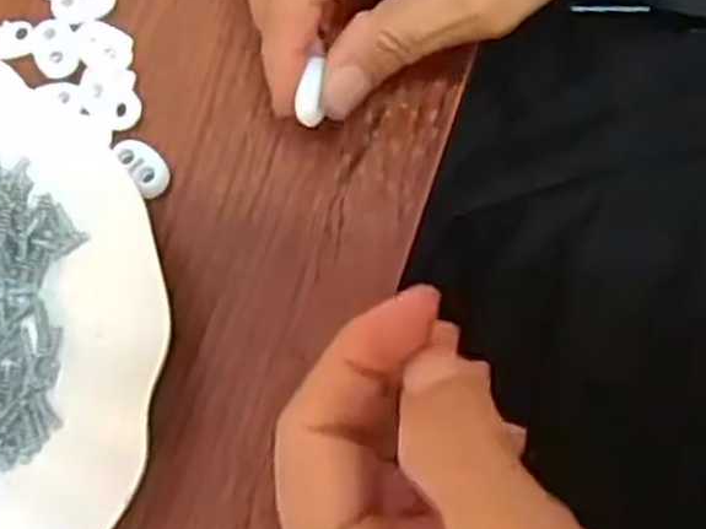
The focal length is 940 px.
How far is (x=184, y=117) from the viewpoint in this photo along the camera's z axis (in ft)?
1.077

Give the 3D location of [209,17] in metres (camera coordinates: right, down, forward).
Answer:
(-0.051, -0.089, 0.338)

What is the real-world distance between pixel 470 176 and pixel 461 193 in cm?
1.0

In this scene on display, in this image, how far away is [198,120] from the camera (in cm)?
32.8

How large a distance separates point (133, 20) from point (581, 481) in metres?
0.267

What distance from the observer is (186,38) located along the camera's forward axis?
1.105 ft

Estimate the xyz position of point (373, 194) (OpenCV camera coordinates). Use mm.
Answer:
(7, -24, 313)

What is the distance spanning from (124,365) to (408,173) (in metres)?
0.109

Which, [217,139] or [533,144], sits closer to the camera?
[217,139]

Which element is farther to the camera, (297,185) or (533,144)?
(533,144)

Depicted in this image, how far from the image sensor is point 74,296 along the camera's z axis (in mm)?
300

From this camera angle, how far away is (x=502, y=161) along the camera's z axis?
0.471 m

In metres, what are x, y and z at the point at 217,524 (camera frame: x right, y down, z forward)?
(-0.040, 0.078, 0.289)

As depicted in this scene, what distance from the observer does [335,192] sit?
1.029 feet

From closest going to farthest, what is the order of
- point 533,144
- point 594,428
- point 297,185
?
point 297,185
point 594,428
point 533,144

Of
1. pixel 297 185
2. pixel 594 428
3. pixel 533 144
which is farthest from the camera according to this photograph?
pixel 533 144

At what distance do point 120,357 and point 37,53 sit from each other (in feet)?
0.400

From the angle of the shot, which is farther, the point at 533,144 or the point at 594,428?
the point at 533,144

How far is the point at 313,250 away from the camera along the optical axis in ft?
1.008

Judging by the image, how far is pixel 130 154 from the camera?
318 millimetres

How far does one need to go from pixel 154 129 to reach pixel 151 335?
8.0 cm

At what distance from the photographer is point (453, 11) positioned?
0.275 metres

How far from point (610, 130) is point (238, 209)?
0.228m
